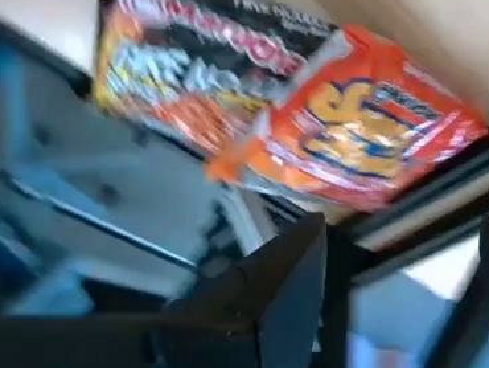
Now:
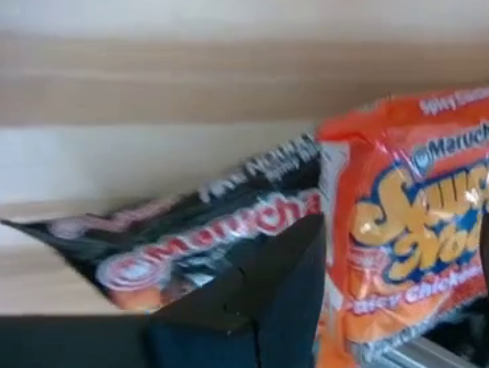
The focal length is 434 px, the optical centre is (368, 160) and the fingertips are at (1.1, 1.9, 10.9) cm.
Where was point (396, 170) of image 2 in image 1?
[366, 84]
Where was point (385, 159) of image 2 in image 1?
[366, 73]
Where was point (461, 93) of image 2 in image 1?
[431, 78]
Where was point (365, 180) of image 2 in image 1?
[344, 75]
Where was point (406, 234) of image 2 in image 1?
[338, 126]
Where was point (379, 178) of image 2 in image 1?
[354, 80]
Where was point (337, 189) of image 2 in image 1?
[322, 67]
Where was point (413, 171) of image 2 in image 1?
[373, 93]
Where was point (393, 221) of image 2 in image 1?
[339, 112]
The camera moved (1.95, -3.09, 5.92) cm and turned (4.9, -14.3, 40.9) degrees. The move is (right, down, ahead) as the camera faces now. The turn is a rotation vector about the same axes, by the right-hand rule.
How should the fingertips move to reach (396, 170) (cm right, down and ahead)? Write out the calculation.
Same point in image 1: (366, 84)
Lens distortion: small
With the camera's turn undone = (366, 84) rotated by (-4.9, 14.3, -40.9) degrees = (429, 101)
Parallax in y = 101 - 170 = -69 px
Pixels from centre = 101 - 160 = -59 px
Depth = (focal length * move down - pixels from centre * move ahead) / parallax = (434 * (-3.09) - (-59) * 5.92) / (-69) = (-1341.06 - (-349.28)) / (-69) = -991.78 / (-69) = 14.4 cm
Right of the camera = (x - centre x) * depth / focal length = (396 - 368) * 14.4 / 434 = 0.9 cm
Down from the camera = (y - centre y) * depth / focal length = (170 - 160) * 14.4 / 434 = 0.3 cm
Offset = (right, down, depth) - fingertips = (0.9, 0.3, 14.4) - (1.1, 1.9, 10.9) = (-0.2, -1.6, 3.5) cm
Between the fingers? no
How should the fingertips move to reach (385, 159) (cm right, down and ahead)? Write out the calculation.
Same point in image 1: (366, 73)
Lens distortion: small
With the camera's turn undone = (366, 73) rotated by (-4.9, 14.3, -40.9) degrees = (422, 93)
Parallax in y = 93 - 159 = -66 px
Pixels from centre = 93 - 160 = -67 px
Depth = (focal length * move down - pixels from centre * move ahead) / parallax = (434 * (-3.09) - (-67) * 5.92) / (-66) = (-1341.06 - (-396.64)) / (-66) = -944.42 / (-66) = 14.3 cm
Right of the camera = (x - centre x) * depth / focal length = (385 - 368) * 14.3 / 434 = 0.6 cm
Down from the camera = (y - centre y) * depth / focal length = (159 - 160) * 14.3 / 434 = 0.0 cm
Offset = (right, down, depth) - fingertips = (0.6, 0.0, 14.3) - (1.1, 1.9, 10.9) = (-0.5, -1.9, 3.4) cm
Between the fingers? no
